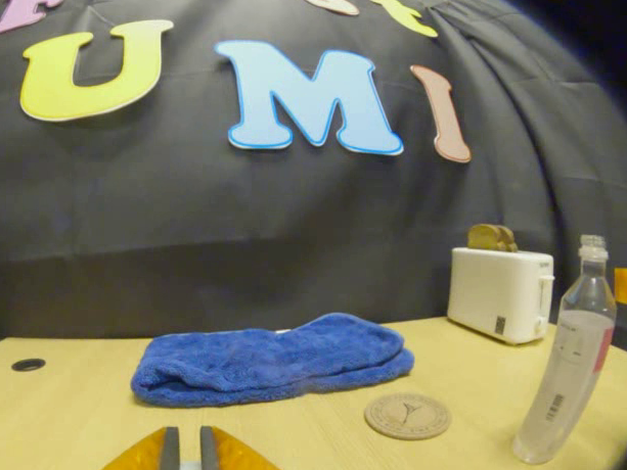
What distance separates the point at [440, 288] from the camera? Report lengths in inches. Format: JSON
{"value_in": 26.9}

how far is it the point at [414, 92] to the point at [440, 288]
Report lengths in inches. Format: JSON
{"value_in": 20.4}

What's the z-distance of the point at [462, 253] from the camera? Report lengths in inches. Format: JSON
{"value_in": 24.4}

